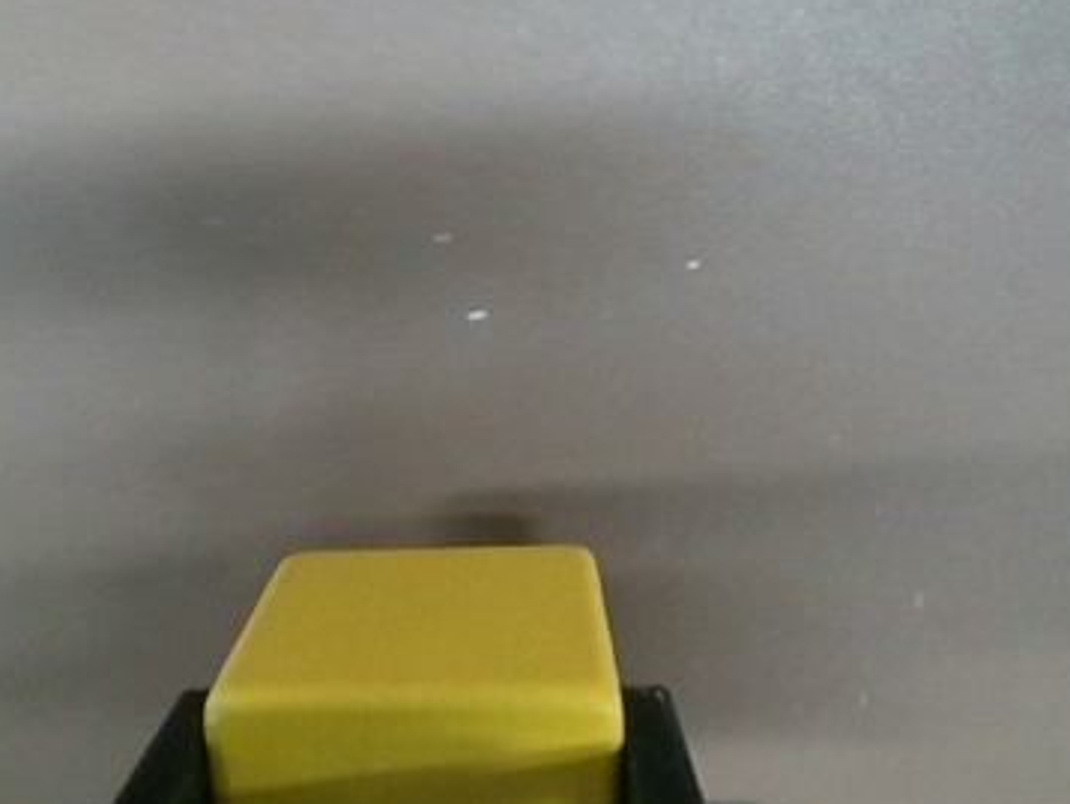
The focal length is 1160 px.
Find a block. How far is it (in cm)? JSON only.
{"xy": [416, 724], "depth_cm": 13.4}
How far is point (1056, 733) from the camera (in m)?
0.211
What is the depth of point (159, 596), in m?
0.214
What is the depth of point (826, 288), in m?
0.196
